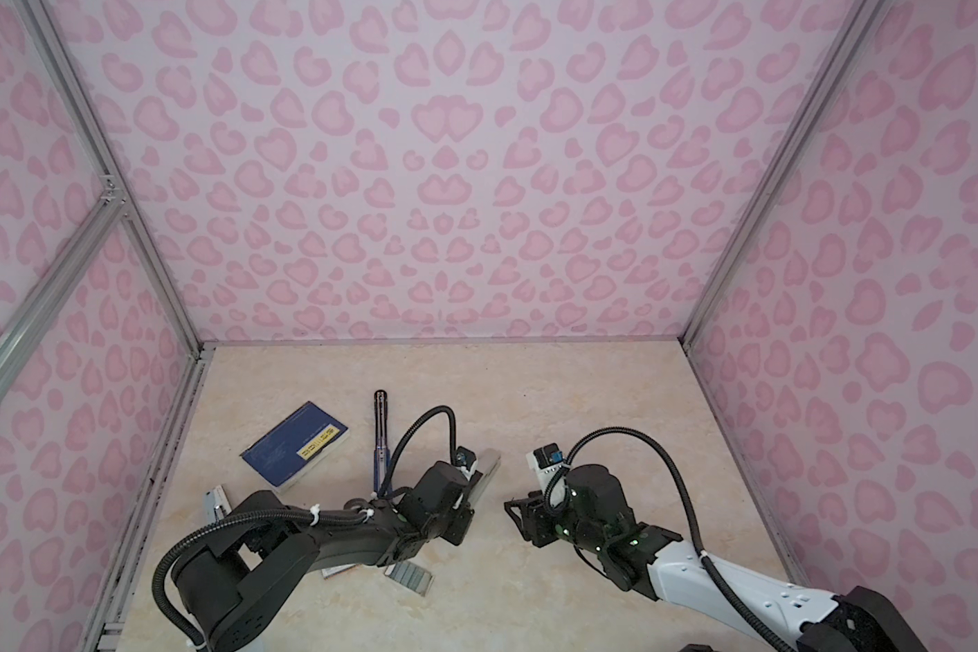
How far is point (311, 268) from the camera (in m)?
1.104
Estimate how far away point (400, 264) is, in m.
1.105
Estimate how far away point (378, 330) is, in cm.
124.6
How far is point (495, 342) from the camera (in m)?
1.236
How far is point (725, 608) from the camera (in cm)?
53.1
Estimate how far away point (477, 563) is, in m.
0.892
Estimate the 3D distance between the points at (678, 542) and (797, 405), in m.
0.526
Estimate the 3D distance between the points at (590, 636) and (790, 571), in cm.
41.7
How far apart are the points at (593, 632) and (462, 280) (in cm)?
72.1
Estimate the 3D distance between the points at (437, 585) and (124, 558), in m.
0.572
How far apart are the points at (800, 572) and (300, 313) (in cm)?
111.6
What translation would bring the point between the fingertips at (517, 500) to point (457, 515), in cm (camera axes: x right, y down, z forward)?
-10.7, 1.0, -5.7
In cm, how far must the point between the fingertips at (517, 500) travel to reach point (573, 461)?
15.4
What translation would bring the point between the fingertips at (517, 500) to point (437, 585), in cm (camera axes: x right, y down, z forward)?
-13.6, 13.8, -1.4
